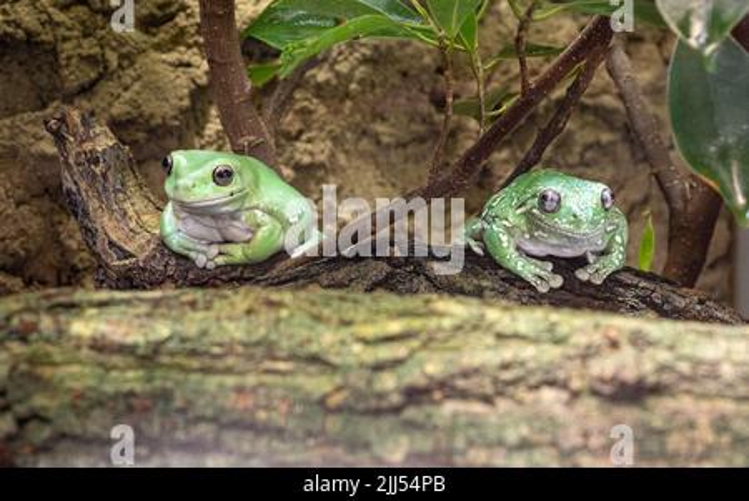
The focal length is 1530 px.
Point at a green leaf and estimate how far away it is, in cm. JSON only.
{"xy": [340, 37], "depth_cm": 80.3}
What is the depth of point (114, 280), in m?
0.876
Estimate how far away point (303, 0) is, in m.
0.850
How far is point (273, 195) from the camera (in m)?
0.914
